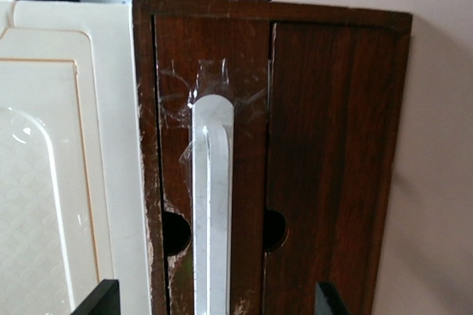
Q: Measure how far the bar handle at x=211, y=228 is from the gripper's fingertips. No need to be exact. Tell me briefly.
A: Distance is 7 centimetres.
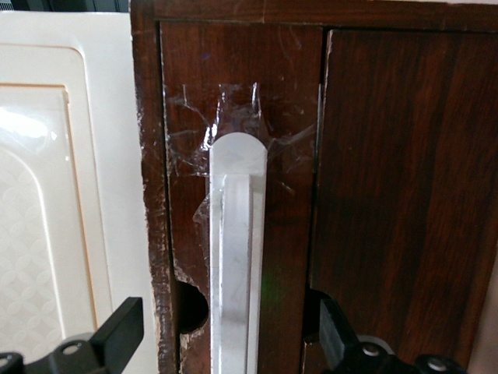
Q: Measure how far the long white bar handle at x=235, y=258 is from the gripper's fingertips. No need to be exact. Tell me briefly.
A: Distance is 3 centimetres.
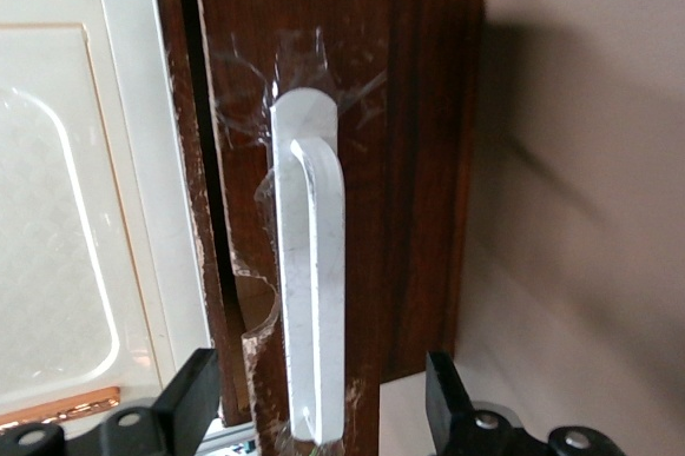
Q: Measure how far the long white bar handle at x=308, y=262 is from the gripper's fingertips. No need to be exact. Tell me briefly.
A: Distance is 6 centimetres.
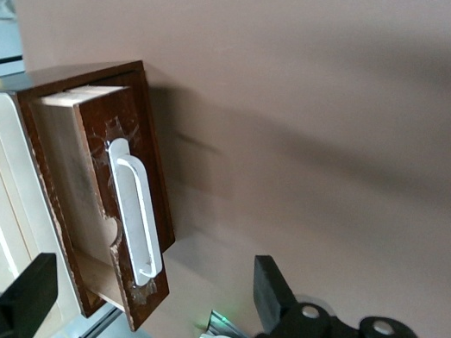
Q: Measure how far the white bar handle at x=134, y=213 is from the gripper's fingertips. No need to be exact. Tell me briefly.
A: Distance is 26 centimetres.
